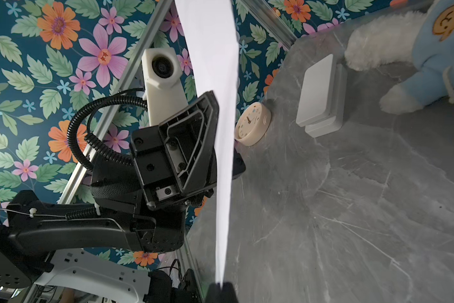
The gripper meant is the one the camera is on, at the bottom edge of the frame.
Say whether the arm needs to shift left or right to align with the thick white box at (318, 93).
Right.
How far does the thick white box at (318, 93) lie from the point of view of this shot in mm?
423 mm.
